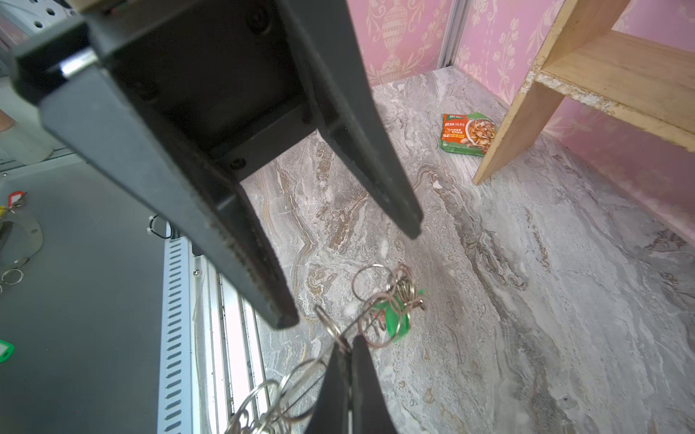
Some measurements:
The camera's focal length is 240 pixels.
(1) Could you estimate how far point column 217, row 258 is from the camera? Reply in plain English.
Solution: Point column 217, row 258 appears at a camera distance of 6.3 cm.
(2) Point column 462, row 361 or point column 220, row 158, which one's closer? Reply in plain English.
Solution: Weighing point column 220, row 158 against point column 462, row 361 for camera distance, the nearer is point column 220, row 158.
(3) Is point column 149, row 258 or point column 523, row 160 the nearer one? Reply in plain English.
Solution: Comparing point column 149, row 258 and point column 523, row 160, the smaller distance from the camera belongs to point column 149, row 258.
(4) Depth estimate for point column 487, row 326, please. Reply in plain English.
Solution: Point column 487, row 326 is at a depth of 35.0 cm.
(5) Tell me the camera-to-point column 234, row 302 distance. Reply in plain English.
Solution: Relative to the camera, point column 234, row 302 sits at a depth of 37.9 cm.
